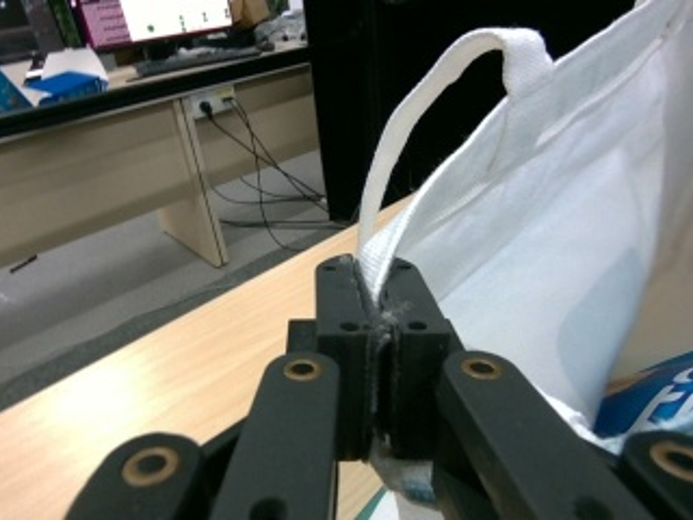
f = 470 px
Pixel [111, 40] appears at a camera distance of 176 centimetres.
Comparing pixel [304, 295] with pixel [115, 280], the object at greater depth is pixel [115, 280].
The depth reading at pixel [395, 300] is 9 centimetres.
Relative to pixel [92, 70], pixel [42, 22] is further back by 23 centimetres.
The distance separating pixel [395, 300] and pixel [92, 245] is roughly 257 centimetres.
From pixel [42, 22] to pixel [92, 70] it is 47 centimetres.
